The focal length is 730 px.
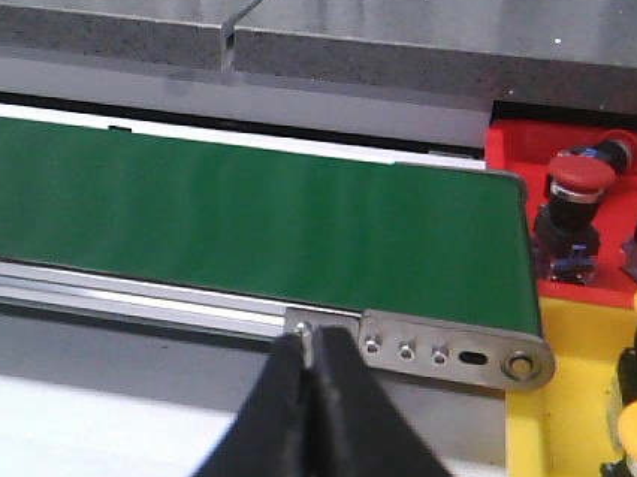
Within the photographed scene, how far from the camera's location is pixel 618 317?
1.304ft

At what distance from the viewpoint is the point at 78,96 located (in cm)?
66.8

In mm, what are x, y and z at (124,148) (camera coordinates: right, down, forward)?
(-118, -55, 444)

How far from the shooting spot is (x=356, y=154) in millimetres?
625

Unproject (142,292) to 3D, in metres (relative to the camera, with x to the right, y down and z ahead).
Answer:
(-0.079, 0.024, 0.333)

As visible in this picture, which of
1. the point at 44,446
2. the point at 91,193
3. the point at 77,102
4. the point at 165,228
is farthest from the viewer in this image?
the point at 77,102

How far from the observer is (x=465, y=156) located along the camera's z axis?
0.630 metres

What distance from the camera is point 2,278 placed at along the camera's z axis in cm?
34.8

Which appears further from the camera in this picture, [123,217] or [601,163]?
[601,163]

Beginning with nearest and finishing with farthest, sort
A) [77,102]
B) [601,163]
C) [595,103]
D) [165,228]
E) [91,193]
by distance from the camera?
[165,228] < [91,193] < [601,163] < [595,103] < [77,102]

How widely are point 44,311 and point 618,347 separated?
313mm

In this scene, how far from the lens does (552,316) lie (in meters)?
0.403

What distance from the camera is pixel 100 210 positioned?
380 millimetres

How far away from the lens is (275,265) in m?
0.346

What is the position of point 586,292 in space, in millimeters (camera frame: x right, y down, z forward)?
(145, 29, 407)

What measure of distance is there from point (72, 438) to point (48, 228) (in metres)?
0.100

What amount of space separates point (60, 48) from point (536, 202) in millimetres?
421

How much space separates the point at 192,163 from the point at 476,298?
0.619 feet

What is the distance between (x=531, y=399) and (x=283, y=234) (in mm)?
138

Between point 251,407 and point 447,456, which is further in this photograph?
point 447,456

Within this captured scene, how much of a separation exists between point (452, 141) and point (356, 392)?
1.803 ft

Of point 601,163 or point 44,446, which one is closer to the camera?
point 44,446

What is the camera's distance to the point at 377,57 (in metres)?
0.585
